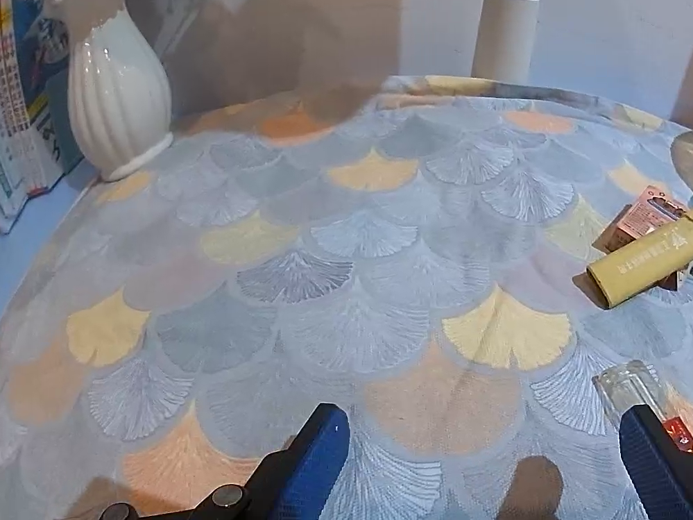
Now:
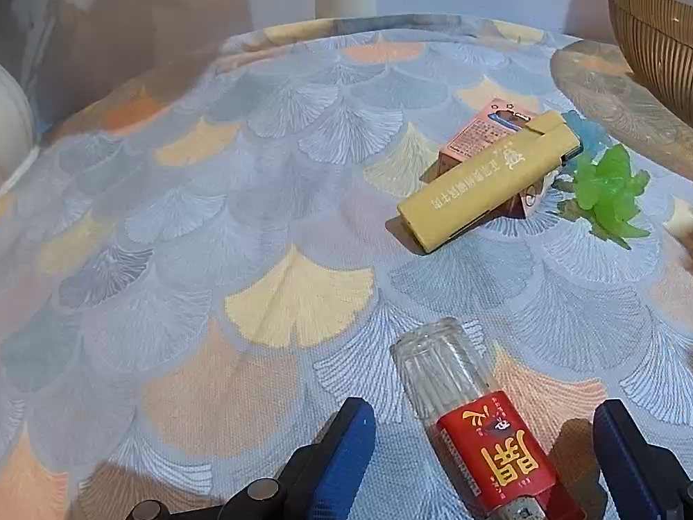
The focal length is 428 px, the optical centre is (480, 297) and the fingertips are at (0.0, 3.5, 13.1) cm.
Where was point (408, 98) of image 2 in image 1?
[573, 172]
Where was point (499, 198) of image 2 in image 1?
[666, 271]
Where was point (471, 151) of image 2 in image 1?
[640, 229]
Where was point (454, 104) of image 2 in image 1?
[608, 183]
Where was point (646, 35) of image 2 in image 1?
out of view
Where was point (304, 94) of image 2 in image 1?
[483, 150]
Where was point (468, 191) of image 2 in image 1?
[646, 263]
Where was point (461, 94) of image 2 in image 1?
[611, 174]
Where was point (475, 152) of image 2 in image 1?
[644, 231]
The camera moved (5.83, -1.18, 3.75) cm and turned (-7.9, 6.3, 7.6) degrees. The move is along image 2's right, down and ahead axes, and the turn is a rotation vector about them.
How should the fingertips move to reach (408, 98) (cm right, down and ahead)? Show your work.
Match in image 1: (573, 172)
Lens distortion: too large to triangulate
Depth by eye ≈ 22.1 cm
Right of the camera ≈ -4.0 cm
Down from the camera ≈ -11.2 cm
From the fingertips = (right, down, depth) − fingertips = (-4.0, -11.2, 22.1) − (0.0, 3.5, 13.1) = (-4.0, -14.7, 9.0) cm
Between the fingers? no
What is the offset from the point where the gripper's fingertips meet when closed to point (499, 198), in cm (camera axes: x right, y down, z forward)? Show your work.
Match in image 1: (666, 271)
Lens distortion: too large to triangulate
Depth by eye ≈ 16.4 cm
Right of the camera = (x − centre x) × depth / focal length = (499 − 480) × 16.4 / 428 = 0.7 cm
Down from the camera = (y − centre y) × depth / focal length = (198 − 297) × 16.4 / 428 = -3.8 cm
From the fingertips = (right, down, depth) − fingertips = (0.7, -3.8, 16.4) − (0.0, 3.5, 13.1) = (0.7, -7.3, 3.3) cm
Between the fingers? no
